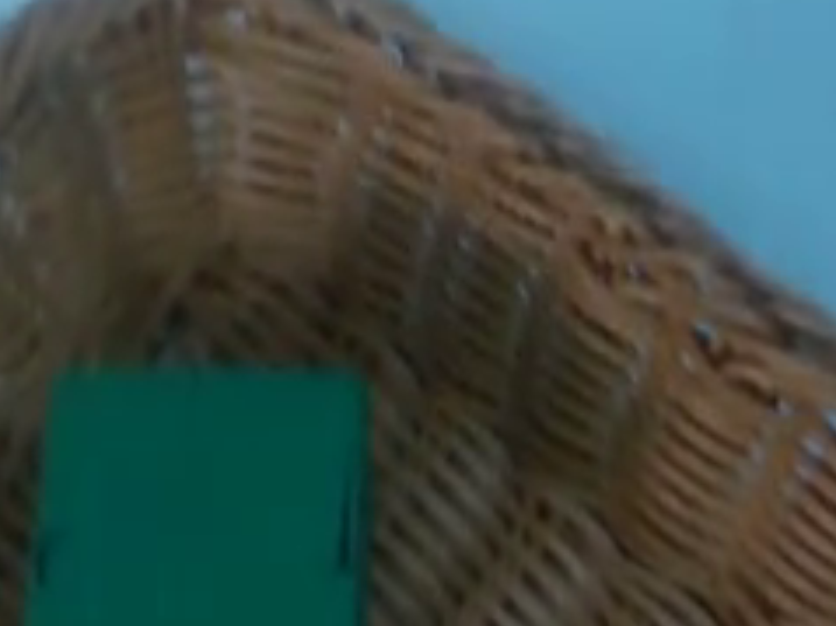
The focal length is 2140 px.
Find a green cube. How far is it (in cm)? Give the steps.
Pixel: (201, 533)
Opposite edges: (36, 558), (364, 567)
Apparent span = sqrt((364 - 36)^2 + (567 - 558)^2) = 328 px
True span ≈ 4.8 cm
Distance from the camera = focal length * true span / apparent span = 2140 * 4.8 / 328 = 31.3 cm
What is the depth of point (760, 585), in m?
0.363
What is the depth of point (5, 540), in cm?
37.2
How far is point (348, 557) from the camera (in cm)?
31.8
